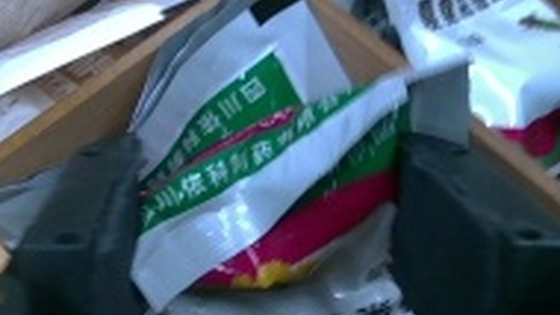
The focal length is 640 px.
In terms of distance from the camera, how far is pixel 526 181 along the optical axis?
90 mm

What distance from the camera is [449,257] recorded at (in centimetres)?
7.8

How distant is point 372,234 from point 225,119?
0.119 feet

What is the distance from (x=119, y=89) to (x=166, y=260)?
36 millimetres

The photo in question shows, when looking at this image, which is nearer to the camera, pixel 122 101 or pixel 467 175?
pixel 467 175

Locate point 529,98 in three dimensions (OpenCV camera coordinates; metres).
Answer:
(0.046, -0.011, 0.123)

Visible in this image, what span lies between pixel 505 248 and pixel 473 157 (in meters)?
0.020

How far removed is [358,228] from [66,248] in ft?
0.131

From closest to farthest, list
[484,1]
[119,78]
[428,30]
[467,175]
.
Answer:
[467,175]
[119,78]
[428,30]
[484,1]

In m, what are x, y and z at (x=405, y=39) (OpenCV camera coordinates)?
(0.022, -0.021, 0.117)

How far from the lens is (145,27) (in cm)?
13.6

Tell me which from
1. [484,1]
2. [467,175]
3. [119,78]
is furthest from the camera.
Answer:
[484,1]

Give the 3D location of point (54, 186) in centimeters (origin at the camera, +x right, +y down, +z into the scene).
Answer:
(-3.1, 0.4, 8.4)

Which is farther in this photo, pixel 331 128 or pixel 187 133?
pixel 187 133

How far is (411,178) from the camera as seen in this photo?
85 millimetres

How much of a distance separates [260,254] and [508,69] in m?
0.068

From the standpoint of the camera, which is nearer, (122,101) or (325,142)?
(325,142)

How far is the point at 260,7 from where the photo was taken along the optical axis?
0.113 metres

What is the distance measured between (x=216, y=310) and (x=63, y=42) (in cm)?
7.4

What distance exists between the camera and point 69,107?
0.311ft

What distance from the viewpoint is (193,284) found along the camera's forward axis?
0.083 m

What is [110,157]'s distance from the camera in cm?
8.6

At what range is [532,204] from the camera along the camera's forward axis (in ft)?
0.249
